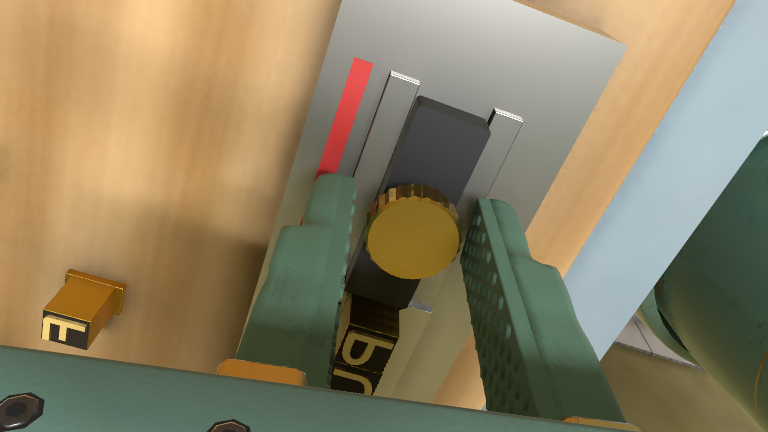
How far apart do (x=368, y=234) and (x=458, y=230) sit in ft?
0.07

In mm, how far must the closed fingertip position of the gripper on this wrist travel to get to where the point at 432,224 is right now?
13

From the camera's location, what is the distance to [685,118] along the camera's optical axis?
0.597 ft

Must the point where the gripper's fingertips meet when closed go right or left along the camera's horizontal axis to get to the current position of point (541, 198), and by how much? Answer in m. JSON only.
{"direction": "right", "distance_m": 0.038}

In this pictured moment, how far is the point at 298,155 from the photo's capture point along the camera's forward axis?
0.16m

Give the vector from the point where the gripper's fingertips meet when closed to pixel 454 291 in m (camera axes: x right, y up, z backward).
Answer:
(0.015, -0.023, -0.025)

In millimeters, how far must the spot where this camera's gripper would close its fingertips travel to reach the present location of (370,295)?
29

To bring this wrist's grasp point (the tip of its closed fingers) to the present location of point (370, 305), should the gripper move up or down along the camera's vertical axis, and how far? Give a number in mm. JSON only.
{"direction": "down", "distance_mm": 25}

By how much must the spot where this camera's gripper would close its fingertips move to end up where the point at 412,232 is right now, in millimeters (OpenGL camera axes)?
(0, -3, 11)

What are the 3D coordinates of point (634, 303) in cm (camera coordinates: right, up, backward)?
(9.6, -3.4, -21.8)

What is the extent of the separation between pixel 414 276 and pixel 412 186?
0.078ft

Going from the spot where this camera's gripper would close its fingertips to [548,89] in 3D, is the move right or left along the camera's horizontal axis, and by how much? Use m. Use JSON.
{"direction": "right", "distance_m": 0.035}

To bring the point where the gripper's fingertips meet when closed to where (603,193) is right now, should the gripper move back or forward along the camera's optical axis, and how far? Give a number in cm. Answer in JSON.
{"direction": "forward", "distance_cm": 2.9}

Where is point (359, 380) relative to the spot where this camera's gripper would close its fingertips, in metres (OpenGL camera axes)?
(-0.014, -0.047, -0.012)

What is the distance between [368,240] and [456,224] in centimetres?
2.2

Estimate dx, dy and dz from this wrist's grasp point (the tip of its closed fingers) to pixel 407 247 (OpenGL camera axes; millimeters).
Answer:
(-1, -7, 8)

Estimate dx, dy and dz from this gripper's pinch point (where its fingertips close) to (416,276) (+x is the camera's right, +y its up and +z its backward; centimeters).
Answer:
(0.2, -1.5, 0.4)

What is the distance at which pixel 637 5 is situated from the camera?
0.507 feet

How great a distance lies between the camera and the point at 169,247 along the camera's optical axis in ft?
0.64

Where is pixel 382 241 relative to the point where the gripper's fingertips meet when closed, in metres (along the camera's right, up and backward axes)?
(-0.007, -0.006, 0.009)
